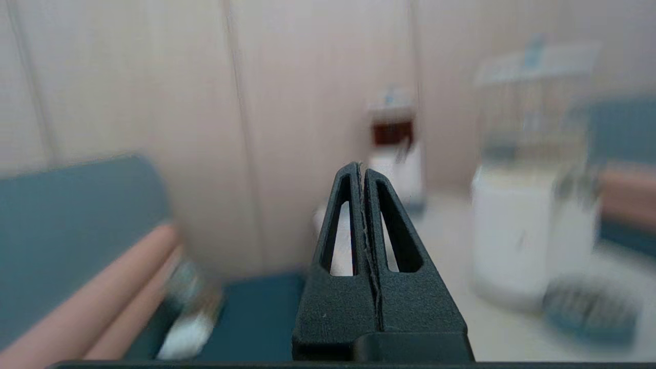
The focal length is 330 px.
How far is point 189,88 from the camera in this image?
1.365m

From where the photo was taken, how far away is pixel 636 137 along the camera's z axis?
1334 millimetres

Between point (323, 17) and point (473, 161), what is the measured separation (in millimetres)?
1003

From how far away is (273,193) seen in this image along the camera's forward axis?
60.64 inches

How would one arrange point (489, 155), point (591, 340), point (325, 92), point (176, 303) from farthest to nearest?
point (325, 92) → point (176, 303) → point (489, 155) → point (591, 340)

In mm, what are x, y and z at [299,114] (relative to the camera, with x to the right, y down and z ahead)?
(-121, -328, 1489)

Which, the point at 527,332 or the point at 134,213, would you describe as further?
the point at 134,213

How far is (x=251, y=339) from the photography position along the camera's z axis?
3.620ft

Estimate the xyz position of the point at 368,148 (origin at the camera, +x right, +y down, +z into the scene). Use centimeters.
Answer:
(19.9, -18.7, 158.8)

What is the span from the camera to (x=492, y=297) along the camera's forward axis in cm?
66.4

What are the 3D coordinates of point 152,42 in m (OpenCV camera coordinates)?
(-0.677, -0.568, 1.298)

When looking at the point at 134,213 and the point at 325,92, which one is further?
the point at 325,92

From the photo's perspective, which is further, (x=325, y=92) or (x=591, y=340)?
(x=325, y=92)

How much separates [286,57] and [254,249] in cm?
87.7

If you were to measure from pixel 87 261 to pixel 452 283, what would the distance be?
36.31 inches

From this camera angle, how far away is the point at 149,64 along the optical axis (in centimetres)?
131.1

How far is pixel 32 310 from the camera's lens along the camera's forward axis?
69.2 centimetres

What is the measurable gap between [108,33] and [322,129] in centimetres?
90.3

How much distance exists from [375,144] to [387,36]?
517mm

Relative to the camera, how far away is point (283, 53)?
1.417 metres

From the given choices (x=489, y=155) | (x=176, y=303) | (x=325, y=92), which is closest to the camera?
(x=489, y=155)

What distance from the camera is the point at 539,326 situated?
0.567 meters

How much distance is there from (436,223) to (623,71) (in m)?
1.457
